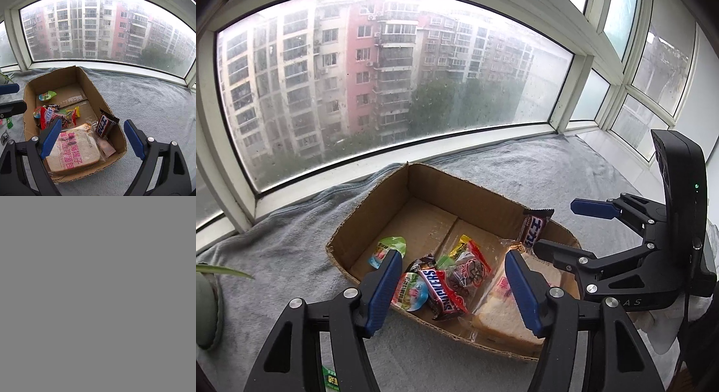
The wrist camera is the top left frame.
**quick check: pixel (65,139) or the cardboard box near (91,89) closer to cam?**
Pixel (65,139), by the look of it.

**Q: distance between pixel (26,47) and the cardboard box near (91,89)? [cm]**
Just about 35.7 cm.

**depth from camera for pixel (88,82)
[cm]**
Depth: 23.0 cm.

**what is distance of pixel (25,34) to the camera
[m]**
Its depth is about 0.224 m.

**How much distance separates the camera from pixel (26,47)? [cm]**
Looks like 26.6 cm.

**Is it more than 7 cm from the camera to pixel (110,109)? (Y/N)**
Y

